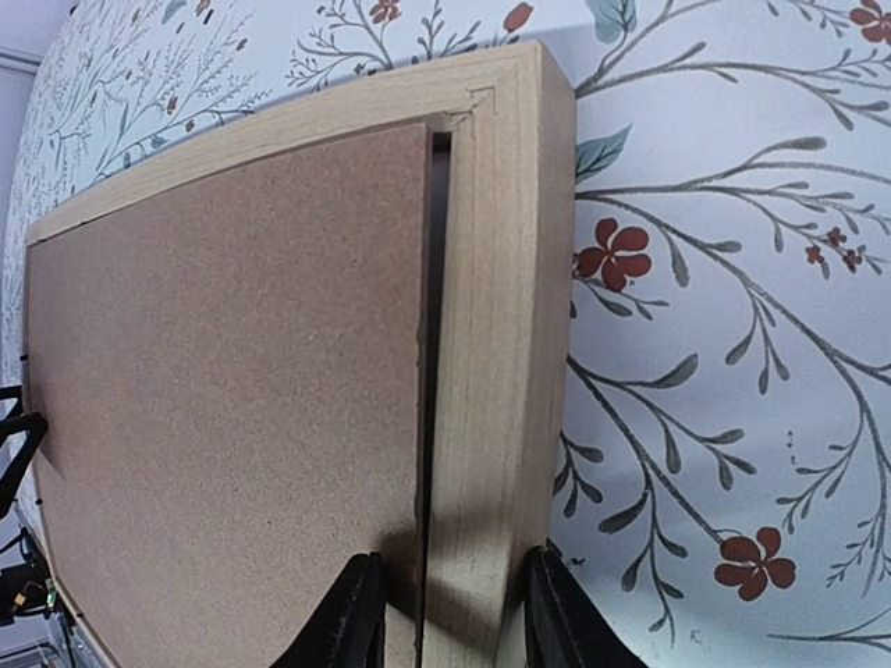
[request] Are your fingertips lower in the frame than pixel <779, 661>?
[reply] No.
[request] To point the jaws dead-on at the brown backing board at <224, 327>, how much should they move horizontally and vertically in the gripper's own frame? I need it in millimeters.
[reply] Left by 66 mm; up by 34 mm.
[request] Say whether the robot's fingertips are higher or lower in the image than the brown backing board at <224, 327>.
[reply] Lower.
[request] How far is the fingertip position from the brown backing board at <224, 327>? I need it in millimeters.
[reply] 92 mm.
